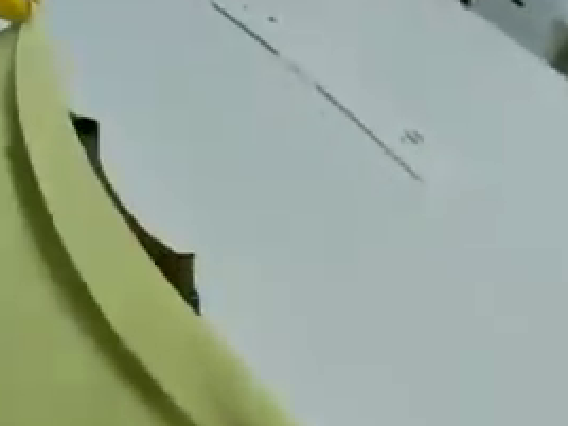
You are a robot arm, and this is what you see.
i need the depth for pixel (130, 104)
Answer in a sentence.
=> The range from the camera to pixel (130, 104) is 26.5 cm.
Quick one: depth of pixel (547, 45)? Answer in a sentence.
=> From the viewpoint of this photo, pixel (547, 45) is 182.7 cm away.
Between pixel (526, 73) and pixel (494, 81), which is nearer the lens? Answer in a sentence.
=> In the comparison between pixel (494, 81) and pixel (526, 73), the closer to the camera is pixel (494, 81).
